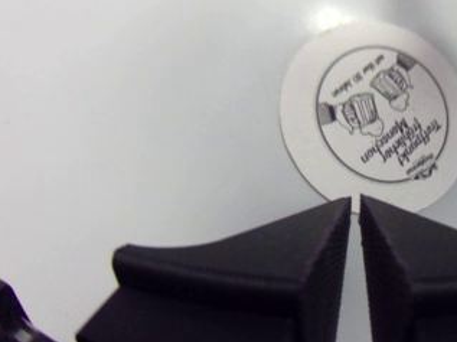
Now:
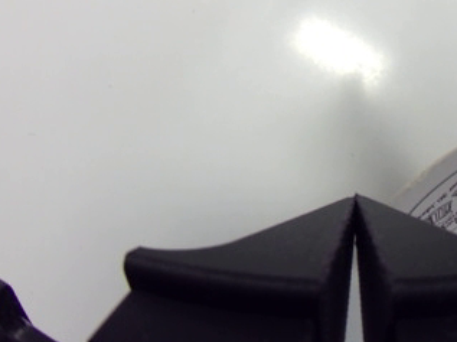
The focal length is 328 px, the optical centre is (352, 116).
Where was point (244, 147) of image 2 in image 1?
[241, 139]
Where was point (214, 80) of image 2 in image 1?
[208, 66]
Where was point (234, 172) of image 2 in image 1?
[230, 166]
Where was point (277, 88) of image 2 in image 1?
[278, 73]
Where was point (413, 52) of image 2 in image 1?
[428, 30]
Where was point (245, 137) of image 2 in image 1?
[243, 128]
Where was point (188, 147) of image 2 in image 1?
[180, 140]
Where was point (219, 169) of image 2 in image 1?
[214, 163]
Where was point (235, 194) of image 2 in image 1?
[232, 190]
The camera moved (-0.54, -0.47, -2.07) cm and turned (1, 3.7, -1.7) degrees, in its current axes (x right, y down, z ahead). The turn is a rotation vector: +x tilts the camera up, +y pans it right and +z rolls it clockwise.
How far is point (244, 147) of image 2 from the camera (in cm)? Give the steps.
Same point in image 1: (241, 139)
Lens distortion: small
Without the rotation = (241, 139) rotated by (-1, -3.7, 1.7) degrees = (216, 142)
Disparity in x = 216 - 244 = -28 px
Pixels from centre = 216 - 352 = -136 px
Depth = (focal length * move right - pixels from centre * move ahead) / disparity = (328 * (-0.54) - (-136) * (-2.07)) / (-28) = (-177.12 - 281.52) / (-28) = -458.64 / (-28) = 16.4 cm
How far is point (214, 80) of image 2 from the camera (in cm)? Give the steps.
Same point in image 1: (208, 66)
Lens distortion: too large to triangulate
Depth: about 17.0 cm
